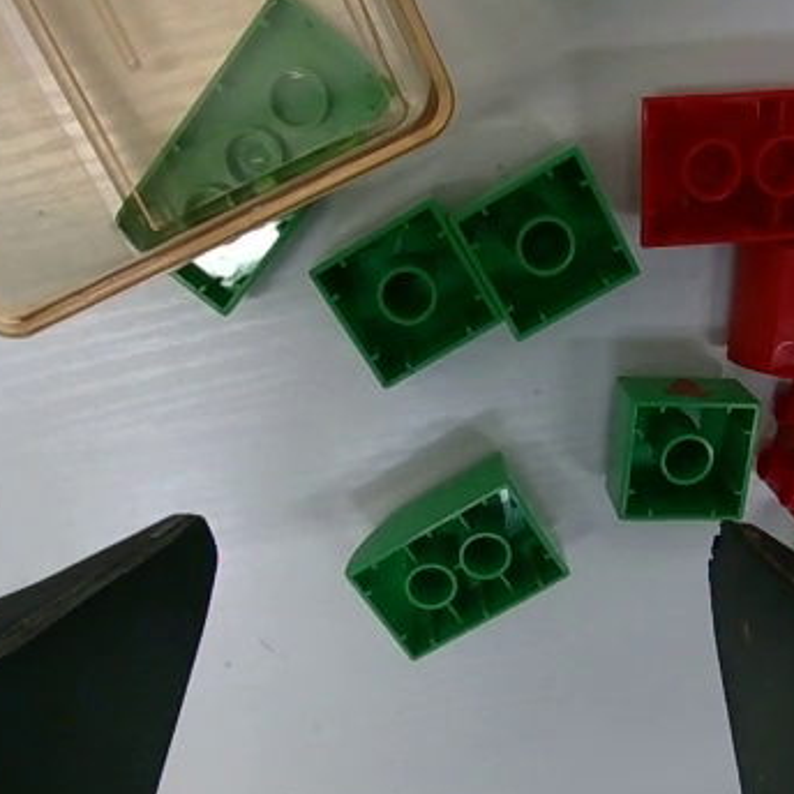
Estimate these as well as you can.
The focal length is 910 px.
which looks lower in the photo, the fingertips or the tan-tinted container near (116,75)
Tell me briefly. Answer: In the photo, the fingertips appear lower than the tan-tinted container near (116,75).
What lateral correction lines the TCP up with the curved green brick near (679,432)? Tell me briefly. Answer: For the curved green brick near (679,432): 0.053 metres right.
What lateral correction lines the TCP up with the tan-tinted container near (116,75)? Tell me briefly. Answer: For the tan-tinted container: 0.076 metres left.
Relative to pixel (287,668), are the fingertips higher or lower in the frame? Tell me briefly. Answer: The fingertips are higher in the frame.
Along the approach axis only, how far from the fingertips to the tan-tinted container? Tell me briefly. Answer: Estimated 0.106 metres.
